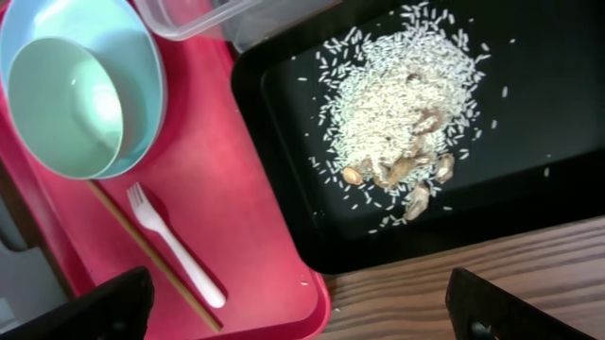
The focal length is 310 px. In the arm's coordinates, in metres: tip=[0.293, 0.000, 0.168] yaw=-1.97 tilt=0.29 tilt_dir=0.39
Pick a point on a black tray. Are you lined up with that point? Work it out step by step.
Black tray: pixel (507, 201)
Spot straight below the gripper: (343, 166)
Offset right in the image ≈ 0.129 m
Offset up in the image ≈ -0.022 m
Image right, in the arm's axes = (cos(yaw), sin(yaw)) = (cos(-1.97), sin(-1.97)) = (-0.389, -0.921)
Image up, in the arm's axes = (-sin(yaw), cos(yaw)) = (0.921, -0.389)
Move = offset right × image right + offset up × image up = 0.129 × (-0.389, -0.921) + (-0.022) × (0.921, -0.389) = (-0.070, -0.110) m
Target = tip + move = (0.293, 0.000) + (-0.070, -0.110) = (0.223, -0.110) m
Distance to move = √((-0.070)² + (-0.110)²) = 0.130 m
Lined up (within 0.02 m)? 0.130 ≥ 0.02, so no
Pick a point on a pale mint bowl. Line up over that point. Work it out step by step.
Pale mint bowl: pixel (63, 99)
Spot straight below the gripper: (343, 166)
Offset right in the image ≈ -0.276 m
Offset up in the image ≈ 0.054 m
Image right, in the arm's axes = (cos(yaw), sin(yaw)) = (cos(-1.97), sin(-1.97)) = (-0.389, -0.921)
Image up, in the arm's axes = (-sin(yaw), cos(yaw)) = (0.921, -0.389)
Move = offset right × image right + offset up × image up = -0.276 × (-0.389, -0.921) + 0.054 × (0.921, -0.389) = (0.157, 0.233) m
Target = tip + move = (0.293, 0.000) + (0.157, 0.233) = (0.450, 0.233) m
Distance to move = √(0.157² + 0.233²) = 0.281 m
Lined up before moving (within 0.02 m)? 0.281 ≥ 0.02, so no
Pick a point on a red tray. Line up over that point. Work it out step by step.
Red tray: pixel (200, 174)
Spot straight below the gripper: (343, 166)
Offset right in the image ≈ -0.137 m
Offset up in the image ≈ -0.017 m
Image right, in the arm's axes = (cos(yaw), sin(yaw)) = (cos(-1.97), sin(-1.97)) = (-0.389, -0.921)
Image up, in the arm's axes = (-sin(yaw), cos(yaw)) = (0.921, -0.389)
Move = offset right × image right + offset up × image up = -0.137 × (-0.389, -0.921) + (-0.017) × (0.921, -0.389) = (0.038, 0.133) m
Target = tip + move = (0.293, 0.000) + (0.038, 0.133) = (0.331, 0.133) m
Distance to move = √(0.038² + 0.133²) = 0.138 m
Lined up before moving (within 0.02 m)? 0.138 ≥ 0.02, so no
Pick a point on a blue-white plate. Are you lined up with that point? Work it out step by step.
Blue-white plate: pixel (99, 24)
Spot straight below the gripper: (343, 166)
Offset right in the image ≈ -0.228 m
Offset up in the image ≈ 0.123 m
Image right, in the arm's axes = (cos(yaw), sin(yaw)) = (cos(-1.97), sin(-1.97)) = (-0.389, -0.921)
Image up, in the arm's axes = (-sin(yaw), cos(yaw)) = (0.921, -0.389)
Move = offset right × image right + offset up × image up = -0.228 × (-0.389, -0.921) + 0.123 × (0.921, -0.389) = (0.202, 0.162) m
Target = tip + move = (0.293, 0.000) + (0.202, 0.162) = (0.495, 0.162) m
Distance to move = √(0.202² + 0.162²) = 0.259 m
Lined up (within 0.02 m)? 0.259 ≥ 0.02, so no
